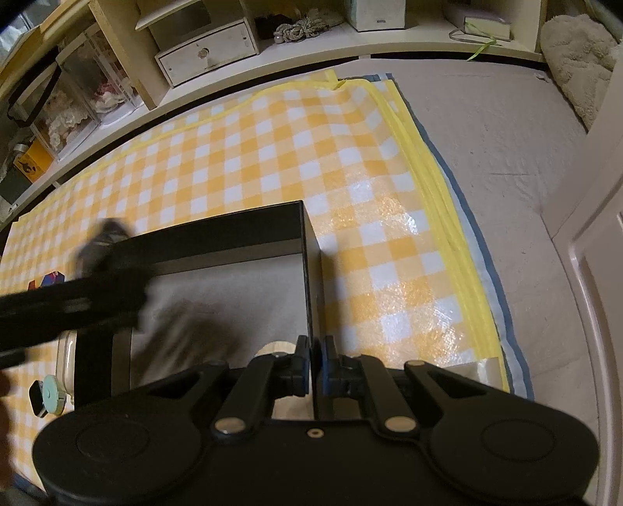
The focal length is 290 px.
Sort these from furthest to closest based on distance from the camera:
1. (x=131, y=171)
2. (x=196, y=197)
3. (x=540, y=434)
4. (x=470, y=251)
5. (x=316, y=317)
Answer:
(x=131, y=171), (x=196, y=197), (x=470, y=251), (x=316, y=317), (x=540, y=434)

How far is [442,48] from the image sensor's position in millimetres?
331

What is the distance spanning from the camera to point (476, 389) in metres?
0.065

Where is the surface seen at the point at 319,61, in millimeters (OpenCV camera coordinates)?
(2, -318, 359)

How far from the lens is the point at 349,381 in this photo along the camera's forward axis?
0.307 ft

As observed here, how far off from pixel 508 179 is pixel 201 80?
1.570ft

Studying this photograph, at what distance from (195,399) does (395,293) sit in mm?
165

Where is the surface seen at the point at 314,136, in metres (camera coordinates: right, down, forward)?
(-0.003, -0.133, 0.267)

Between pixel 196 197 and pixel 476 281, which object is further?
pixel 196 197

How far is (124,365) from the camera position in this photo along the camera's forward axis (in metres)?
0.203

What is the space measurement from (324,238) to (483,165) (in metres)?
0.191

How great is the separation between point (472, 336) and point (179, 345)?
0.740 ft

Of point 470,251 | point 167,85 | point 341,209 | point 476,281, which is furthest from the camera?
point 167,85

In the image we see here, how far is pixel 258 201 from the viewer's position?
0.262 meters

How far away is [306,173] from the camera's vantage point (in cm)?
25.9

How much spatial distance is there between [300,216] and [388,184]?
10.0 cm

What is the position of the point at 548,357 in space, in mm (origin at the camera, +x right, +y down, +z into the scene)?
(193, 73, 178)

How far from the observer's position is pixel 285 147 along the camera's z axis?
0.898 ft

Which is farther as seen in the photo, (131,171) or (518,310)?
(131,171)

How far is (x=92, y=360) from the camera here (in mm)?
167

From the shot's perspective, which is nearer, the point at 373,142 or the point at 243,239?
the point at 243,239

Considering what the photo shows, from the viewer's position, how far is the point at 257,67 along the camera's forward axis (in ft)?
1.174

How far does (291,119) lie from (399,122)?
0.114 metres
